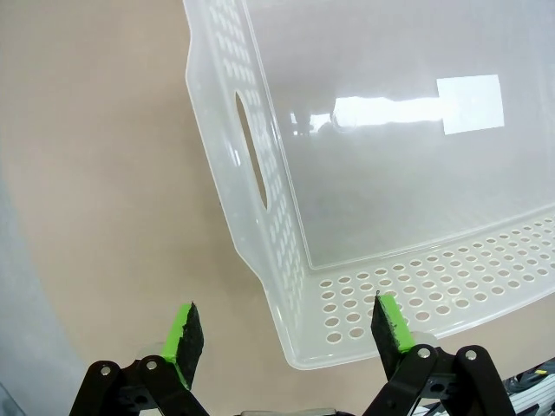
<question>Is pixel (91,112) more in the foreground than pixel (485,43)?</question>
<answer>no</answer>
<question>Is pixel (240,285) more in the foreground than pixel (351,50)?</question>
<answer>no</answer>
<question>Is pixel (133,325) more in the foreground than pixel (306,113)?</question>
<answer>no</answer>
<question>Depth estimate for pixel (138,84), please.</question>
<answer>17.8 centimeters</answer>
